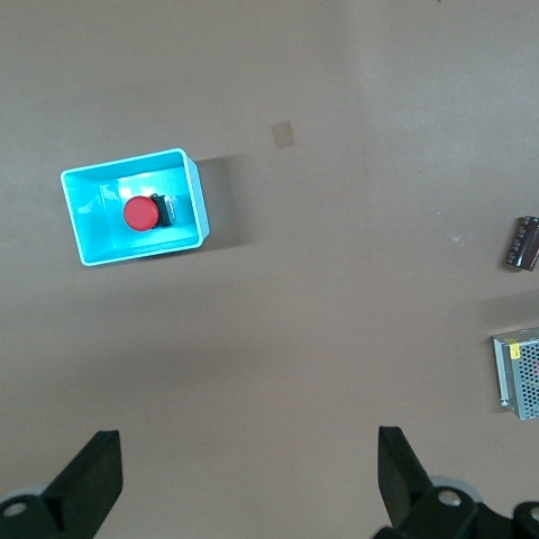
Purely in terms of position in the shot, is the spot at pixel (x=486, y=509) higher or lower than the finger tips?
The spot at pixel (x=486, y=509) is lower in the shot.
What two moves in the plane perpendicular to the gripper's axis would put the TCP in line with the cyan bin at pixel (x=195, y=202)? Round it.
Shift 8 cm left and 11 cm up.
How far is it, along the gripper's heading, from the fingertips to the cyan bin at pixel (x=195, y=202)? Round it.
Still 32 cm.
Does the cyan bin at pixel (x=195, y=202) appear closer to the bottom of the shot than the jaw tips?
No.
